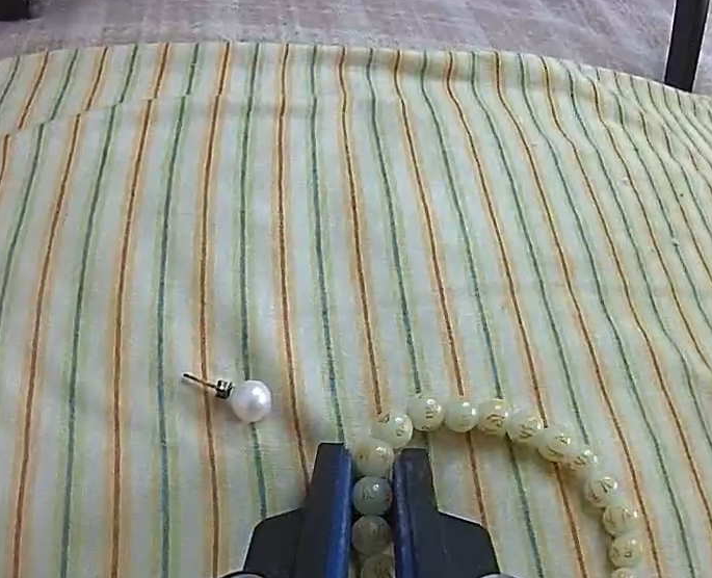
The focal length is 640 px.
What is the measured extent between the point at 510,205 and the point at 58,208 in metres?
0.121

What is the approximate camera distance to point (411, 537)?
0.092 m

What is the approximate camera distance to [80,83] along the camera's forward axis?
0.173 m

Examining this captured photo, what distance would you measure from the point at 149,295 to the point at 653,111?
0.200 metres

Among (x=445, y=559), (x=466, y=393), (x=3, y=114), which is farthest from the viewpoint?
(x=3, y=114)

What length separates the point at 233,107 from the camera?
17.8 centimetres

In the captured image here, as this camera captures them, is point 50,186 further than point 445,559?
Yes

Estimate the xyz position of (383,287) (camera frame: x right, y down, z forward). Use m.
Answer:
(0.006, 0.000, 0.151)

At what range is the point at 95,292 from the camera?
0.441 feet

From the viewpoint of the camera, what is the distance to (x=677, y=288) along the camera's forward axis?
0.565 feet

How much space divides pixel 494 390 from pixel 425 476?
37 millimetres

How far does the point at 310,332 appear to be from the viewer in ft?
0.459

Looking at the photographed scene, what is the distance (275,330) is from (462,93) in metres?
0.113

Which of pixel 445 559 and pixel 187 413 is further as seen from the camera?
pixel 187 413

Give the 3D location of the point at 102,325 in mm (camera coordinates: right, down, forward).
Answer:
(-54, 8, 130)

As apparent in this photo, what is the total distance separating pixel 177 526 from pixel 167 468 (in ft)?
0.039

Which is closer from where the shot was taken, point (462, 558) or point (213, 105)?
point (462, 558)

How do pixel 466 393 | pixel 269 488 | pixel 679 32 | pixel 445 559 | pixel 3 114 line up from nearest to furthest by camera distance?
pixel 445 559, pixel 269 488, pixel 466 393, pixel 3 114, pixel 679 32

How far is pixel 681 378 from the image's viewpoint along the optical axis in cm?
15.1

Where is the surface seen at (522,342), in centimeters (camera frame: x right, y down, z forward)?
(4.0, 1.3, 14.9)

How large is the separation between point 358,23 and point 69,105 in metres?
0.112

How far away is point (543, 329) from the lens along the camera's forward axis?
15.2cm

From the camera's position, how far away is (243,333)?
137mm
